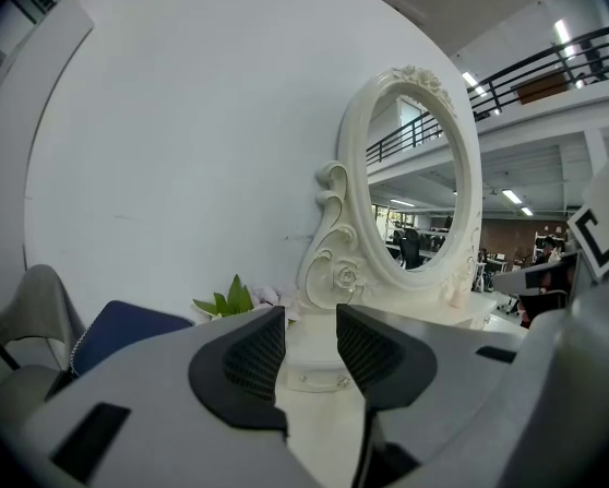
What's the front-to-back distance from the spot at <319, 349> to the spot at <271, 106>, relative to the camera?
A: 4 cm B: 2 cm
A

